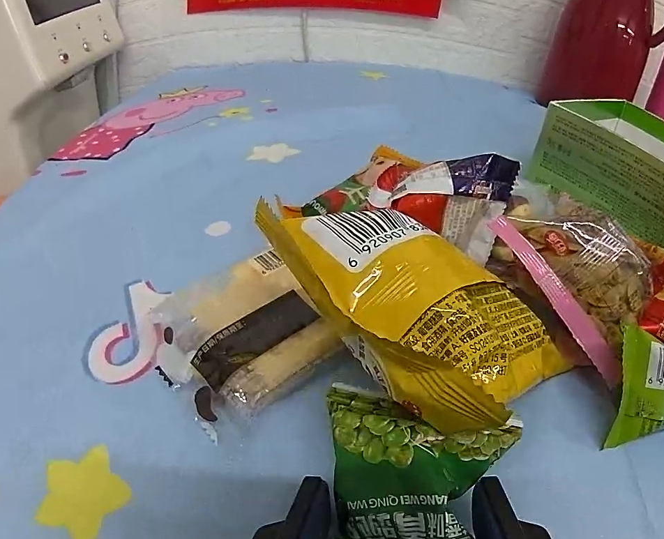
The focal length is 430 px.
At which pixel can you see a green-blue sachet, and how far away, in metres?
[662,383], 0.120 metres

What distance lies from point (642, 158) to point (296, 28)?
0.524 m

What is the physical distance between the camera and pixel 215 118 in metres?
0.387

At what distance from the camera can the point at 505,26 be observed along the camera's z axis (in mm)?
541

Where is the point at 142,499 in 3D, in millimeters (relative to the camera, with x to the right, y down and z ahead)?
(-65, 69, 115)

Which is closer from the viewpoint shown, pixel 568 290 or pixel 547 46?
pixel 568 290

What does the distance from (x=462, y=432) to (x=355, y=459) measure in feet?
0.092

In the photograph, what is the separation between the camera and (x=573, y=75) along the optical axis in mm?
475

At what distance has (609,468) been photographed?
0.396ft

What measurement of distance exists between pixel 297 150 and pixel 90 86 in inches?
19.63

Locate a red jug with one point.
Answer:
(604, 19)

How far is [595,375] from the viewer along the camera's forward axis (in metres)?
0.155

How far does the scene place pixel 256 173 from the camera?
284 mm

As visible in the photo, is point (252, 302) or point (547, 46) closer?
point (252, 302)

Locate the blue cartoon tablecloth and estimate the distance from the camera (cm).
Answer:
(52, 377), 15.3 cm

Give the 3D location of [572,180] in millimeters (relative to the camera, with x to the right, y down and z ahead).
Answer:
(157, -69, 257)

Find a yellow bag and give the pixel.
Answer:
[434, 307]

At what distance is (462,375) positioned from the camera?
0.301ft

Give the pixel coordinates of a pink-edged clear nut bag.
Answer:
(574,277)

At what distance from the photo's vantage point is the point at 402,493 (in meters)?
0.091

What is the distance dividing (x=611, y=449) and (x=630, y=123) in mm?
388

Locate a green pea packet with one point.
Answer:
(410, 486)
